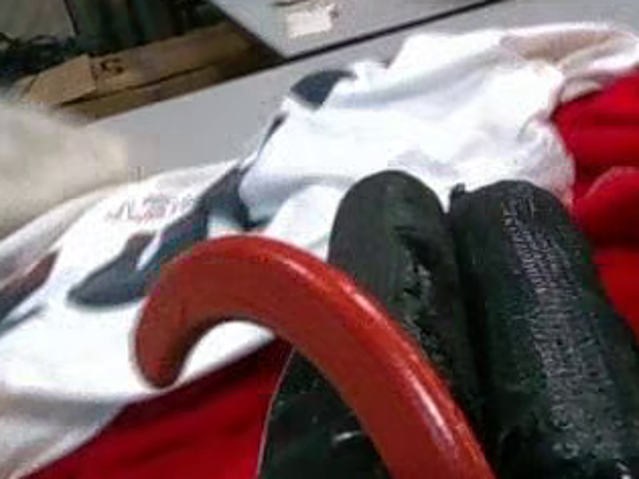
distance camera to the surface at (429, 108): 9.9 inches.
distance camera to the surface at (443, 67): 10.0 inches.
distance camera to the surface at (351, 94): 10.6 inches.
distance camera to the surface at (349, 212): 3.5 inches.
distance camera to the surface at (491, 370): 2.5 inches.
distance camera to the surface at (611, 153): 8.6 inches.
